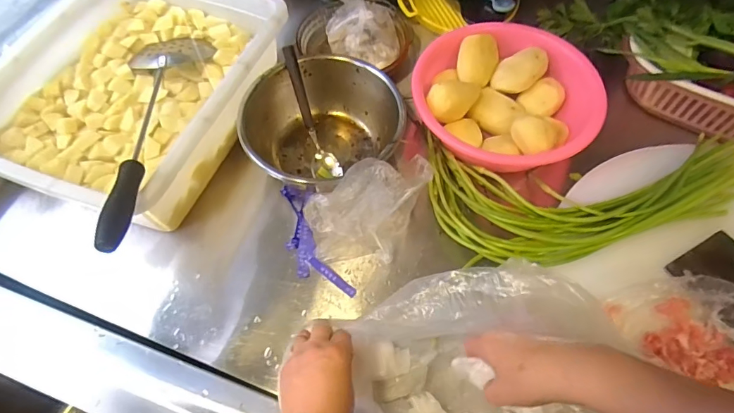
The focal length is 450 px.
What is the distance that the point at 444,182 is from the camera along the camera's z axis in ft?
1.96

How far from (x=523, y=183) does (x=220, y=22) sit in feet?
1.58

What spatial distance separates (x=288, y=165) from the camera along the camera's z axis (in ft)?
2.06

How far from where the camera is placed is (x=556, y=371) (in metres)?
0.36

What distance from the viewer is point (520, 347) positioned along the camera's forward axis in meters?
0.38

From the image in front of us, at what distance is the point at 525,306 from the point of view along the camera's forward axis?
425 mm

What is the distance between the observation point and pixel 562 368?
355 mm

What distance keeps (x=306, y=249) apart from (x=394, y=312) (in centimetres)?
14.5

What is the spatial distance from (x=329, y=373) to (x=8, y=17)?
0.80 meters

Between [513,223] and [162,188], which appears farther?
[513,223]

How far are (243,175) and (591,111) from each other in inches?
18.94

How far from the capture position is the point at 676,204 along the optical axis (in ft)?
1.73

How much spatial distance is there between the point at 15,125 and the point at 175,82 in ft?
0.62

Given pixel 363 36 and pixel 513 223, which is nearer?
pixel 513 223

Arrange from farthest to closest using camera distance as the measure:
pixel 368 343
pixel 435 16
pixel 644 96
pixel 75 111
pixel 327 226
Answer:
pixel 435 16 → pixel 644 96 → pixel 75 111 → pixel 327 226 → pixel 368 343

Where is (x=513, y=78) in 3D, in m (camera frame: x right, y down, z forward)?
(0.202, -0.176, 0.626)

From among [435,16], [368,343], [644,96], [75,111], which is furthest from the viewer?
[435,16]

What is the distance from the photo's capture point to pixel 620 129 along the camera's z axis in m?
0.70

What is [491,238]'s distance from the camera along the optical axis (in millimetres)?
544

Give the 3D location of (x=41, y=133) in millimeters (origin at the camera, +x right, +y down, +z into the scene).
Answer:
(-395, -89, 551)

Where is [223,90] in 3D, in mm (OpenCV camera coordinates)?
(-164, -133, 519)

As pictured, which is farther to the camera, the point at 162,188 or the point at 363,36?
the point at 363,36

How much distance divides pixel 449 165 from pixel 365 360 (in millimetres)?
276
